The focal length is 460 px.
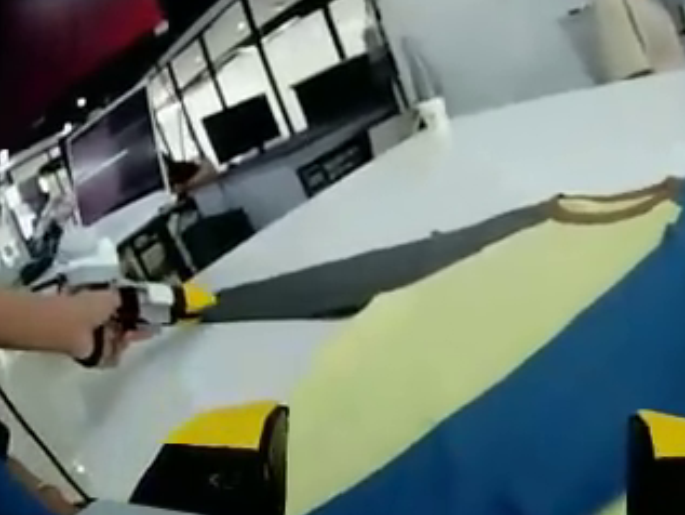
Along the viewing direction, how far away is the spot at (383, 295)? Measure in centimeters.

Depth: 40.5 cm.

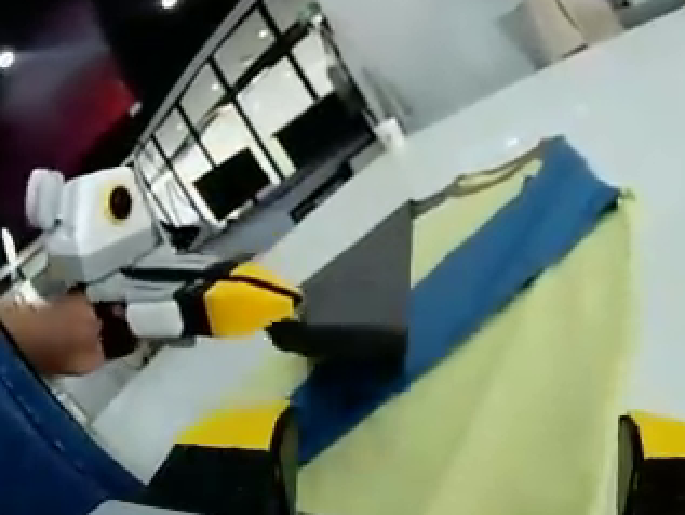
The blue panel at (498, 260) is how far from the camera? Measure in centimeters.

I'd estimate 31.9 cm.

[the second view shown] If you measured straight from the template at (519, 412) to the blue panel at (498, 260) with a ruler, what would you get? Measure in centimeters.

Roughly 15.4 cm.

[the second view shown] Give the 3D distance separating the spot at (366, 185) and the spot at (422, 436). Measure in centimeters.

My estimate is 86.2 cm.

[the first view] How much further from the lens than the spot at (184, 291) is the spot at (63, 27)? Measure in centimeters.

by 17.3 cm

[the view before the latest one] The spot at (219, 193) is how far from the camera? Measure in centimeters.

Looks like 291.6 cm.

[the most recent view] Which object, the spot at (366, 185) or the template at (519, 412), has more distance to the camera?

The more distant is the spot at (366, 185).

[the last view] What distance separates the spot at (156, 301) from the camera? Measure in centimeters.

Somewhere near 24.4 cm.

